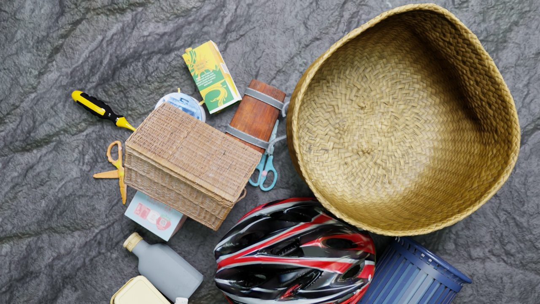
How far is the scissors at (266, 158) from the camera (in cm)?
72.3
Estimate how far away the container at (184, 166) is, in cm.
63.7
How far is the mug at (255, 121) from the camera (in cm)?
68.2
